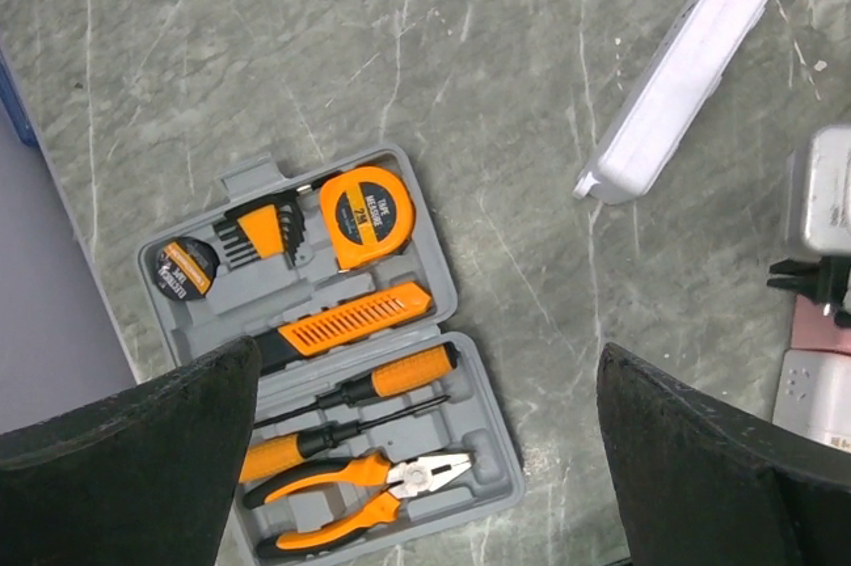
1. Measuring horizontal pixel position from the image's left edge, is the long white power strip at (724, 7) farther from that edge than the tape measure at (365, 197)?
yes
2. If the box drawn around the tape measure at (365, 197) is expanded until it covers the long white power strip at (724, 7) too, which vertical edge of the box stays where it was, the right or left one?
left
